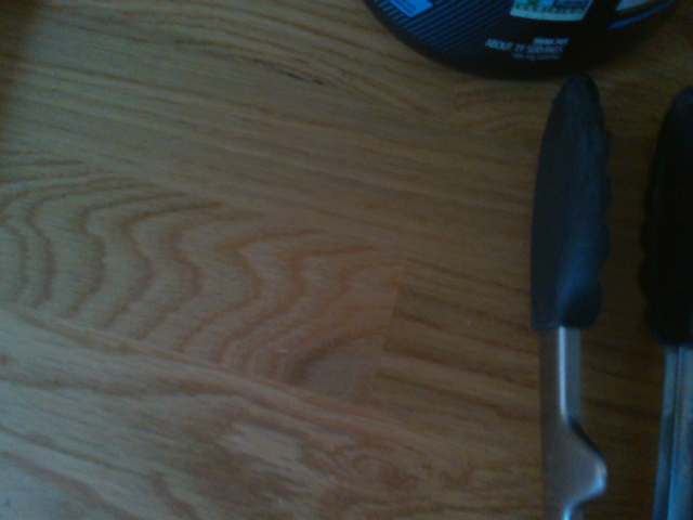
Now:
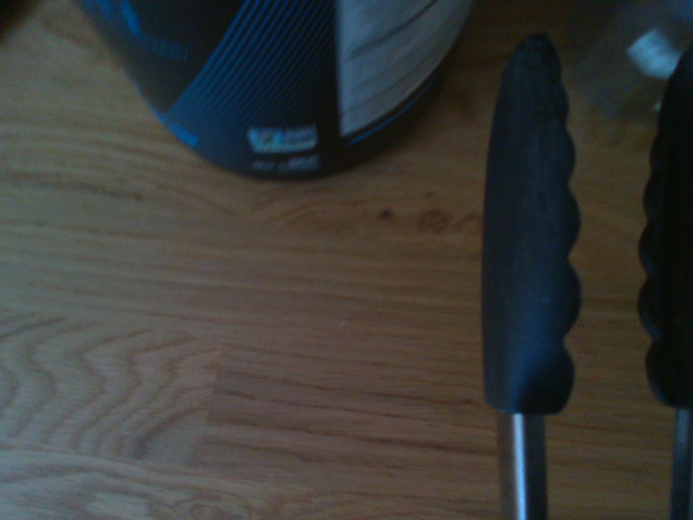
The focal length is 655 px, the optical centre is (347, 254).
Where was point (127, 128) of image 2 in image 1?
[312, 6]
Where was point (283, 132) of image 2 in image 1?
out of view
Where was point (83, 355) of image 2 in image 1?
[238, 253]
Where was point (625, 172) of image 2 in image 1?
out of view
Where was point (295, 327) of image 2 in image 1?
[492, 248]
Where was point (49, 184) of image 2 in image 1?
[218, 53]
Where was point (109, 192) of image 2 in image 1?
[288, 71]
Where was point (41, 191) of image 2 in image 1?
[208, 59]
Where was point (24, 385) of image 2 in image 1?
[161, 280]
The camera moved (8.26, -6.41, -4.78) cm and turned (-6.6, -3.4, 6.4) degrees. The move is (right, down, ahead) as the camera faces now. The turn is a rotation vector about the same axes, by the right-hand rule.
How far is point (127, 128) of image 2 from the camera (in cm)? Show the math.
In image 1: (312, 6)
Lens distortion: small
Corrected for the turn = (312, 6) rotated by (6.6, 3.4, -6.4) degrees = (317, -80)
Disparity in y = -80 − 128 = -208 px
Pixels from centre = -80 − 254 = -334 px
Depth = (focal length × move down − pixels from centre × move ahead) ÷ disparity = (655 × (-6.41) − (-334) × (-4.78)) ÷ (-208) = (-4198.55 − 1596.52) ÷ (-208) = -5795.07 ÷ (-208) = 27.9 cm
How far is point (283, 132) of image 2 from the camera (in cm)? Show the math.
In image 1: out of view, so can't triangulate
Estimated depth ≈ 21.5 cm
